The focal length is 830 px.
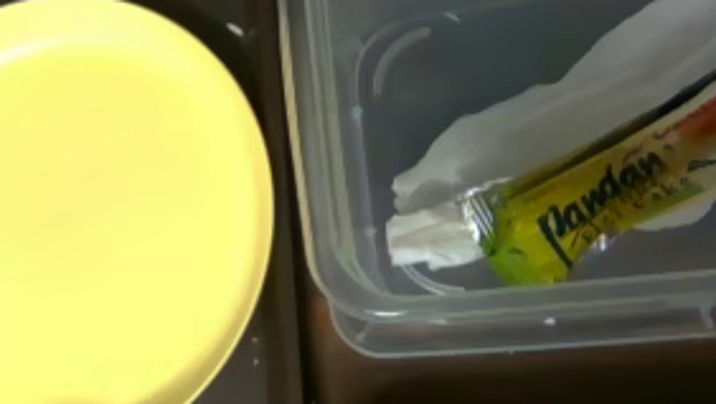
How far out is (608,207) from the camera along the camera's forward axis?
0.27 meters

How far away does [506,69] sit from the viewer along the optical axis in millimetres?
315

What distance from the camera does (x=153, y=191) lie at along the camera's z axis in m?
0.31

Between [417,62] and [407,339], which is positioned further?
[417,62]

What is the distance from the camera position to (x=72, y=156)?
1.050 feet

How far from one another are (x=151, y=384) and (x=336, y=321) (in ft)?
0.24

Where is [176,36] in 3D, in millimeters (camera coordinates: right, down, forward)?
(-70, -63, 312)

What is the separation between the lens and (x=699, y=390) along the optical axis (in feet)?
0.95

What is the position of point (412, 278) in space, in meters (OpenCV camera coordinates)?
(0.018, 0.027, 0.297)

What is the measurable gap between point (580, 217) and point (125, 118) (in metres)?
0.17

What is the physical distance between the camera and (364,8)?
32.1cm

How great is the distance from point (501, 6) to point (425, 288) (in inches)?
4.23

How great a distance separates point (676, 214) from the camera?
0.901 feet

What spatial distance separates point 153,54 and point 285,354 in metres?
0.13

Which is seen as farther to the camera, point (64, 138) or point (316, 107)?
point (64, 138)

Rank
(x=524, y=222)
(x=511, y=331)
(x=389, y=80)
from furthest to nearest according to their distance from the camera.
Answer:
1. (x=389, y=80)
2. (x=511, y=331)
3. (x=524, y=222)

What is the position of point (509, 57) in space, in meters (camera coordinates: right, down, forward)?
(0.052, -0.052, 0.316)

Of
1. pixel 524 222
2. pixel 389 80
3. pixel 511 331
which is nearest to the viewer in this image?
pixel 524 222

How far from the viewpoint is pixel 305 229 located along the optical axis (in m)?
0.30

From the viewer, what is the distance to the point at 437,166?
282 millimetres

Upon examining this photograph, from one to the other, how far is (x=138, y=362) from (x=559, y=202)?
0.16 m

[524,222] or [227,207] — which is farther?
[227,207]

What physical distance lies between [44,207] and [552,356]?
0.20 metres
